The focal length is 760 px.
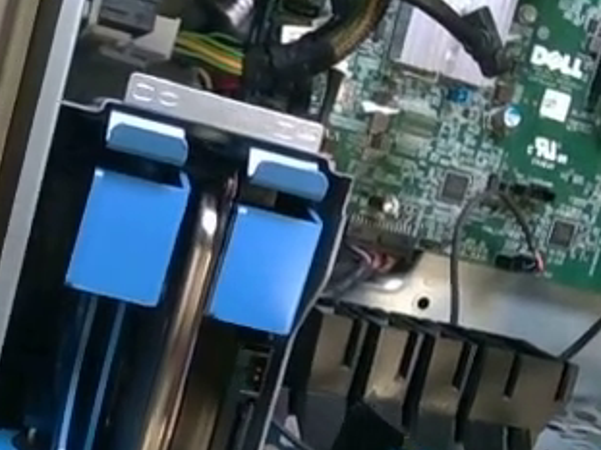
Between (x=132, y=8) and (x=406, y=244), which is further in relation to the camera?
(x=406, y=244)

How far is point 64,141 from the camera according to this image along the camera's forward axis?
0.156m

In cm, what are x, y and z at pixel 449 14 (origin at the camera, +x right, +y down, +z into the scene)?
(4.4, -6.4, 23.6)

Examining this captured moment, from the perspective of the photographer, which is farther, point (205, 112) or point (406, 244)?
point (406, 244)

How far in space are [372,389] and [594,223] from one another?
166 mm

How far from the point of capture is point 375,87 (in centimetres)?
32.2

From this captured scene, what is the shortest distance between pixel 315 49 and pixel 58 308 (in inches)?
4.30

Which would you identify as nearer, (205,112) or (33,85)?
(33,85)

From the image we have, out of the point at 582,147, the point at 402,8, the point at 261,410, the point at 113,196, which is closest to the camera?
the point at 113,196

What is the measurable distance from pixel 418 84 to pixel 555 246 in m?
0.102

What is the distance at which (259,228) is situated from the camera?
0.552 feet

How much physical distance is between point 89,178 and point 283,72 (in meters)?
0.094

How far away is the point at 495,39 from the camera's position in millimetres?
269

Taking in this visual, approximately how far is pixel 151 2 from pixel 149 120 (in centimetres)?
3.0

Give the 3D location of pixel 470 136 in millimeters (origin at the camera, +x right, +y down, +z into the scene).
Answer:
(72, -39, 341)

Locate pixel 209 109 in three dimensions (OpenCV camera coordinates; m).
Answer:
(-0.019, -0.025, 0.160)

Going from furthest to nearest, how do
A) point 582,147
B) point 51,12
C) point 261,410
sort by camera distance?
1. point 582,147
2. point 261,410
3. point 51,12

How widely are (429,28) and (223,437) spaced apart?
20.0 cm

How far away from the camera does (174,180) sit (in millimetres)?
166

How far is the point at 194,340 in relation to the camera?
174 millimetres

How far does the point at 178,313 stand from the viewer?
0.571ft

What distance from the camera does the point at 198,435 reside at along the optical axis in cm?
17.9

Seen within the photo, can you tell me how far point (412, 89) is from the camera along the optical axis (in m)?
0.328
